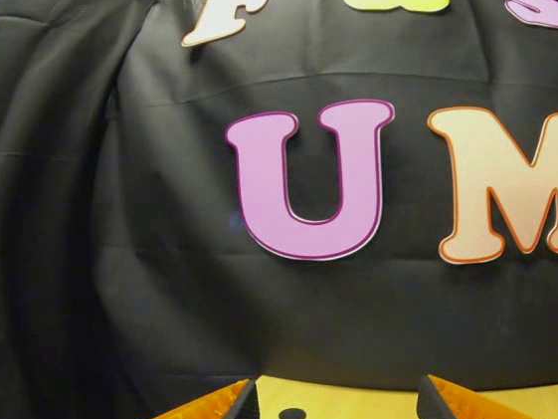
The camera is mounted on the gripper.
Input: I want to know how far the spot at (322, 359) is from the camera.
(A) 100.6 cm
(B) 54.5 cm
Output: B
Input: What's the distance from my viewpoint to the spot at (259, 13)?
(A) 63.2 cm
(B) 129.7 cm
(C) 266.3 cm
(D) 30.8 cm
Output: A
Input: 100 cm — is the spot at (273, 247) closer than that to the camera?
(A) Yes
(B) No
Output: A
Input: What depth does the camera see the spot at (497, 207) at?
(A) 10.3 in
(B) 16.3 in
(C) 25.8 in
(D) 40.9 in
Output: B
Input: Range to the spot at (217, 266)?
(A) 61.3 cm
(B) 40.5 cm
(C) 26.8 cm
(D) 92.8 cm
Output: A
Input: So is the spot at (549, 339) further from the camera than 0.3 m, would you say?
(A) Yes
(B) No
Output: A
